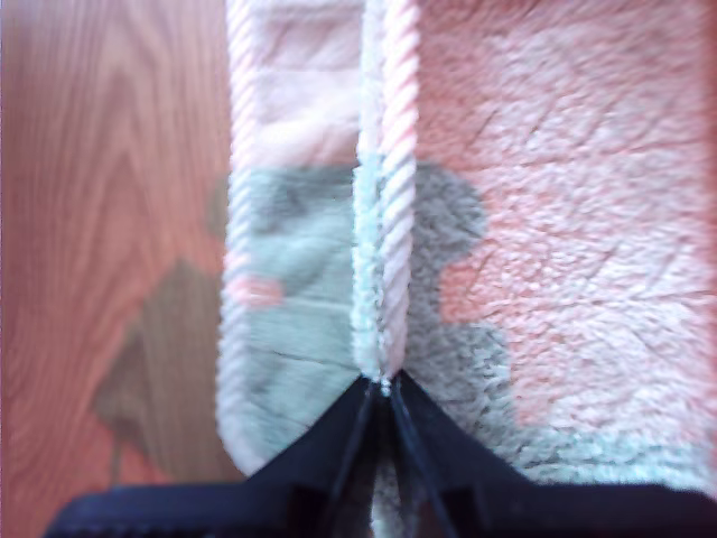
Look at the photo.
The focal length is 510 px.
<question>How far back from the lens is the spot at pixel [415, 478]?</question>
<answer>about 0.093 m</answer>
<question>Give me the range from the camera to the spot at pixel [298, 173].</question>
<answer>about 0.176 m</answer>
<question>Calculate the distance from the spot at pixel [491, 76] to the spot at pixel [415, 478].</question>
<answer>about 0.120 m</answer>
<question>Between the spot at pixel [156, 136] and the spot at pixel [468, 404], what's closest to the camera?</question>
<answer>the spot at pixel [468, 404]</answer>
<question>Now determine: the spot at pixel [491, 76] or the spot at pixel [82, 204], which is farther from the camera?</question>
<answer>the spot at pixel [82, 204]</answer>
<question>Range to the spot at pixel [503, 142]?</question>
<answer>about 0.157 m</answer>
